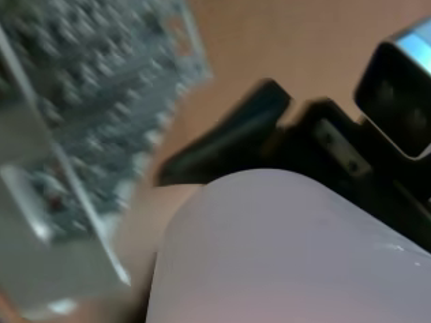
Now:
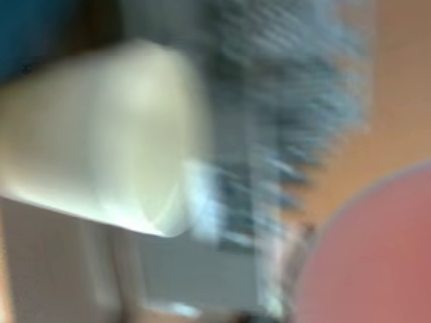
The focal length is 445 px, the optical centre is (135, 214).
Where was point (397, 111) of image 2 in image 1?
[245, 51]
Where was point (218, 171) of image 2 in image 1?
[28, 170]
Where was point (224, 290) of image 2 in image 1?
[83, 279]
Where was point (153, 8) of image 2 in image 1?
out of view
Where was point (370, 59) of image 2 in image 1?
[205, 10]
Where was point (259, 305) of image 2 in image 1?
[118, 282]
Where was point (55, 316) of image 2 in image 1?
out of view
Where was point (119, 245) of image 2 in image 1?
out of view
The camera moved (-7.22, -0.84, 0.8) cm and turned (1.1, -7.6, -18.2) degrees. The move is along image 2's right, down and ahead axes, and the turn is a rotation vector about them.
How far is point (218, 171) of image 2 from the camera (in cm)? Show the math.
In image 1: (28, 170)
Lens distortion: small
With the camera's turn undone = (28, 170) rotated by (-1.1, 7.6, 18.2) degrees = (105, 158)
Disparity in x = 105 - 218 = -113 px
Pixels from centre = 105 - 135 = -30 px
Depth = (focal length * move right - pixels from centre * move ahead) / disparity = (445 * (-7.22) - (-30) * 0.8) / (-113) = (-3212.9 - (-24)) / (-113) = -3188.9 / (-113) = 28.2 cm
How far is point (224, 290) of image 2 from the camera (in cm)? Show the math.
In image 1: (83, 279)
Lens distortion: small
With the camera's turn undone = (83, 279) rotated by (-1.1, 7.6, 18.2) degrees = (122, 277)
Disparity in x = 122 - 224 = -102 px
Pixels from centre = 122 - 135 = -13 px
Depth = (focal length * move right - pixels from centre * move ahead) / disparity = (445 * (-7.22) - (-13) * 0.8) / (-102) = (-3212.9 - (-10.4)) / (-102) = -3202.5 / (-102) = 31.4 cm
